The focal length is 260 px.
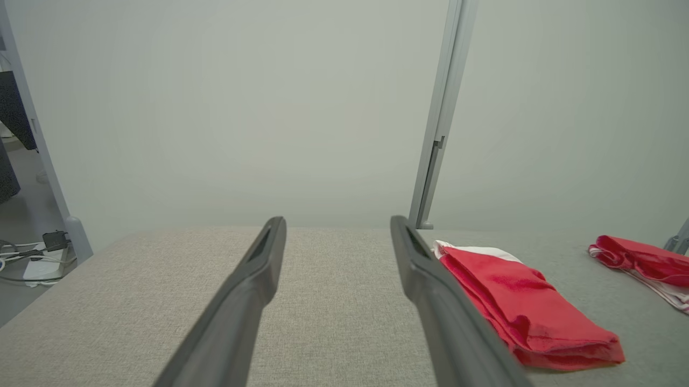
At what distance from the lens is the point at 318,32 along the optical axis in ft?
1.896

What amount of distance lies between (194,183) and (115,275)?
36.8 cm

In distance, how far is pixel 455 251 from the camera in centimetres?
31.5

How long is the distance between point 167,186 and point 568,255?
0.863m

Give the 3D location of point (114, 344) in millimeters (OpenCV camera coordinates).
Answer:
(-214, 148, 238)

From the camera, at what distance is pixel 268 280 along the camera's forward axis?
0.263 ft

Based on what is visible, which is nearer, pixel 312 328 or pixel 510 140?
pixel 312 328

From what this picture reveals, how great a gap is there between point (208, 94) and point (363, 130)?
0.370 meters

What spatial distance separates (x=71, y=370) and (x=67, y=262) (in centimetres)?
105.5

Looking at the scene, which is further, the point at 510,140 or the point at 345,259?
the point at 510,140

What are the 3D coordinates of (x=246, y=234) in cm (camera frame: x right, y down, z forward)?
(-16.1, 7.9, 44.2)

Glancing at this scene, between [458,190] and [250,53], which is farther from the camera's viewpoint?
[458,190]

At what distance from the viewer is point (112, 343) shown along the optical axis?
0.239m

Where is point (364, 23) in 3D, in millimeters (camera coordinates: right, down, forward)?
(48, -363, 582)

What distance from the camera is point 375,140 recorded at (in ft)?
2.237

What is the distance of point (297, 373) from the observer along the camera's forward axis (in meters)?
0.222

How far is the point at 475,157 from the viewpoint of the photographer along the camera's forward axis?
733 millimetres

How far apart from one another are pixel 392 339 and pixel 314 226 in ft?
1.689

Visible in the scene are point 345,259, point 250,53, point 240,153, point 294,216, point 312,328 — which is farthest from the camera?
point 294,216

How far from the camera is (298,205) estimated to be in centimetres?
72.6

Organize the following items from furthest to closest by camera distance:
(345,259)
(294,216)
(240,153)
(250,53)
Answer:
(294,216)
(240,153)
(250,53)
(345,259)

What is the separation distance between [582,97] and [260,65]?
2.717ft

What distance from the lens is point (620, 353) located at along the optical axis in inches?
9.22
